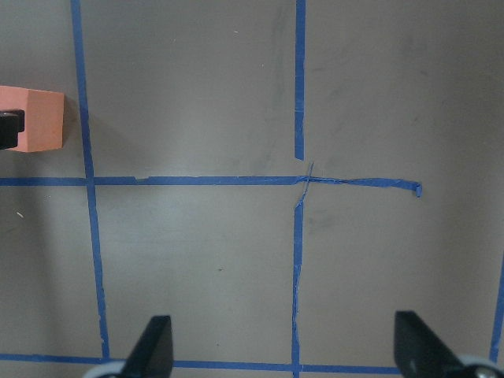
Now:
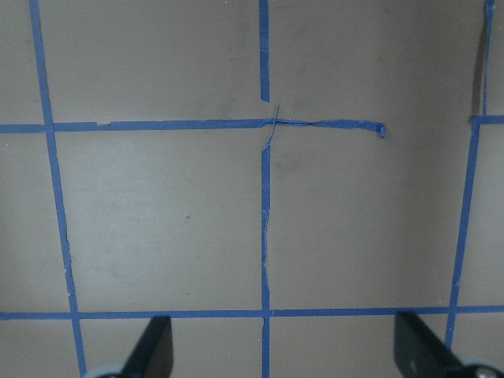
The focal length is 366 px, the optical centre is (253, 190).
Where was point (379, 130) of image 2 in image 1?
[415, 189]
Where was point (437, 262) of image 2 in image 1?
[475, 323]
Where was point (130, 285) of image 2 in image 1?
hidden
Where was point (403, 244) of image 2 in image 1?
[439, 303]
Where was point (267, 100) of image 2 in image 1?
[301, 158]
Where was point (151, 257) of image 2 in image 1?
[183, 307]
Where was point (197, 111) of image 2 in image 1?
[232, 168]
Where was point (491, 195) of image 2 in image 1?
out of view
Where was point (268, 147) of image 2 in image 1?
[301, 204]
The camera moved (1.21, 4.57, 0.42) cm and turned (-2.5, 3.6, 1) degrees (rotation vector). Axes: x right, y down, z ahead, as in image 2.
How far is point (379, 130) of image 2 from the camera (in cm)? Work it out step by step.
Same point in image 1: (415, 189)
Lens distortion: small
Without the rotation = (415, 189) rotated by (2.5, -3.6, -1) degrees = (388, 171)
Shift in y = 171 - 130 = 41 px
Pixels from centre = 171 - 190 = -19 px
Depth = (focal length * move down - pixels from centre * move ahead) / shift = (366 * 4.57 - (-19) * 0.42) / 41 = (1672.62 - (-7.98)) / 41 = 1680.6 / 41 = 41.0 cm
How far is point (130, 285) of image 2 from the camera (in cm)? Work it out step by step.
Same point in image 1: hidden, so can't triangulate
Depth ≈ 45.7 cm
